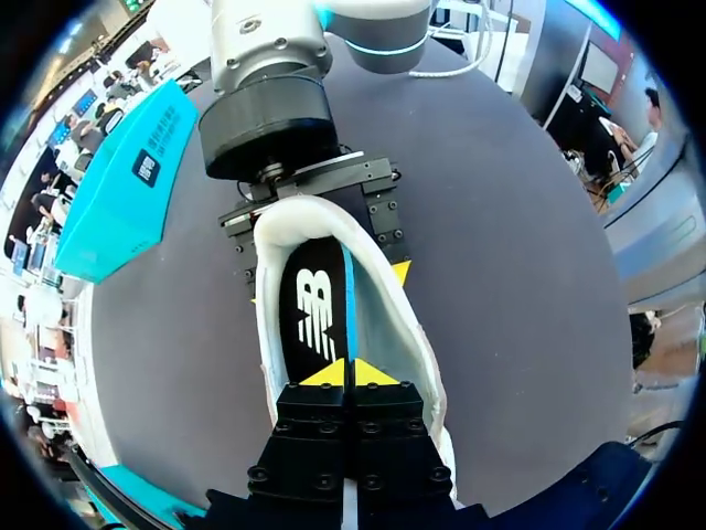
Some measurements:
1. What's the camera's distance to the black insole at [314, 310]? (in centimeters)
12.1 centimeters.
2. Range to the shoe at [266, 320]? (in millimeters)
125 millimeters.
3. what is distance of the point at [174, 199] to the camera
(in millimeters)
290 millimeters.
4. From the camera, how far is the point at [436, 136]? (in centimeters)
25.1 centimeters.
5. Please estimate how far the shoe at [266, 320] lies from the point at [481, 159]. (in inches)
11.4 inches.
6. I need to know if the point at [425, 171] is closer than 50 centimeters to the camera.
Yes.
